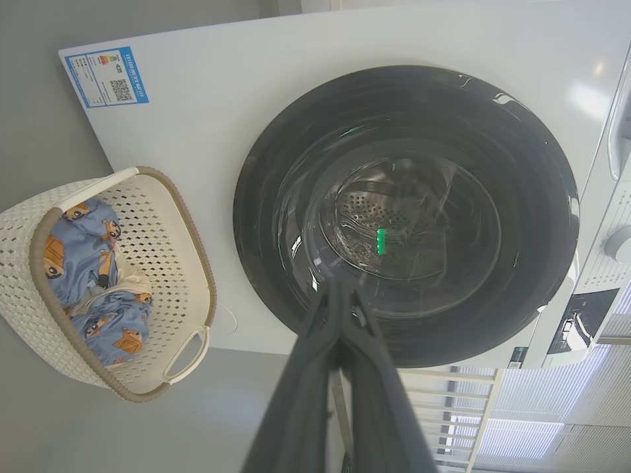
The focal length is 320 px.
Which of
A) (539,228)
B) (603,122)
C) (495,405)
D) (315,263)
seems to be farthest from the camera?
(495,405)

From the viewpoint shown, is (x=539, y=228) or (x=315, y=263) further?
(x=315, y=263)

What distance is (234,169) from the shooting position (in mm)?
471

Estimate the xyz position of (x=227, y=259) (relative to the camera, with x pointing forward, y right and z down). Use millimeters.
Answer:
(575, -149, 39)

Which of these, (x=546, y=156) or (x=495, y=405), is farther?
(x=495, y=405)

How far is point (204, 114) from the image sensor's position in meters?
0.434

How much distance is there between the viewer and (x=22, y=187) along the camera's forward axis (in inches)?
16.48

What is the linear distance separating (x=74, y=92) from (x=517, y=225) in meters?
0.653

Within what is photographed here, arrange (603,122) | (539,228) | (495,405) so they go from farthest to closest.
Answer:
(495,405)
(539,228)
(603,122)

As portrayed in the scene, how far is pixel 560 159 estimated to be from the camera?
0.349m

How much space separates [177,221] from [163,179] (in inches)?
3.11

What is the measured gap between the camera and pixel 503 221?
435 mm

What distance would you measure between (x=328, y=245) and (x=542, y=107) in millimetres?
362

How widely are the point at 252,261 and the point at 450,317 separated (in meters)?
0.330

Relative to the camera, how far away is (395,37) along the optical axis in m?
0.341

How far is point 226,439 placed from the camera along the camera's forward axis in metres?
0.896

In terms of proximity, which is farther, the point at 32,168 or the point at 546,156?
the point at 32,168

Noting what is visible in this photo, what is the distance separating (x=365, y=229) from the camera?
54.3cm

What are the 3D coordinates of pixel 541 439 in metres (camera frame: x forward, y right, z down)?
(2.023, 1.505, 1.365)

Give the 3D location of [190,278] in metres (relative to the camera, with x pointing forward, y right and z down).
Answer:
(0.575, -0.211, 0.072)

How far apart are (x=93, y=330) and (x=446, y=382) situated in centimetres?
179.6

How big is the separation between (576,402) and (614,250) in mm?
2022

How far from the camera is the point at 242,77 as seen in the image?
397 millimetres
